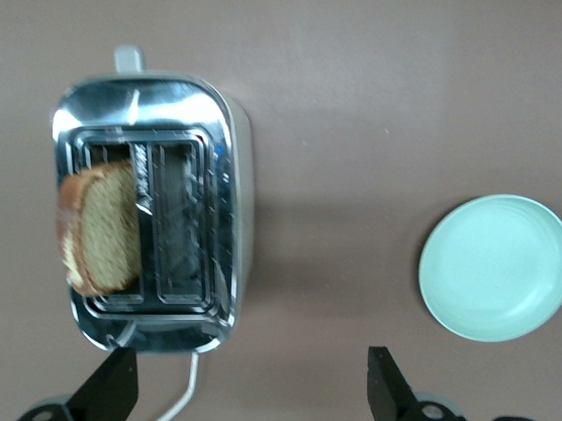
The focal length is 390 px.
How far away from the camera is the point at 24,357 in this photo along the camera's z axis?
0.556m

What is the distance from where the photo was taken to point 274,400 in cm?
56.8

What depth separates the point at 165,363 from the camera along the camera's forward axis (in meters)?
0.558

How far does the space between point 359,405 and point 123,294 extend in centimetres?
39.7

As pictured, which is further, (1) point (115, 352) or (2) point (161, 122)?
(2) point (161, 122)

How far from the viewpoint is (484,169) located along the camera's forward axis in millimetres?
505

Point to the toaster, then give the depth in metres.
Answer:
(149, 213), 0.332 metres

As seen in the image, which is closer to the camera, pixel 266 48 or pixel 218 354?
pixel 266 48

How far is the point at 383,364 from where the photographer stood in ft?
0.432

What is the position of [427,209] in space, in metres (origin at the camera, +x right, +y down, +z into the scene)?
(0.192, -0.001, 0.515)

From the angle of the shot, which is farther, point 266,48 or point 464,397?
point 464,397

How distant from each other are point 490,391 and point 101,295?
54.4 centimetres

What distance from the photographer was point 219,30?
18.66 inches

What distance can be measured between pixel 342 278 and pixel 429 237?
0.417ft

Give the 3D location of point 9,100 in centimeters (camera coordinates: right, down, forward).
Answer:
(-34.5, -14.0, 49.0)

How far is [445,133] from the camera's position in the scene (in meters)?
0.497

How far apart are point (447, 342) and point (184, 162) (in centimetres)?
44.4

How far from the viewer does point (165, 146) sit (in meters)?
0.324
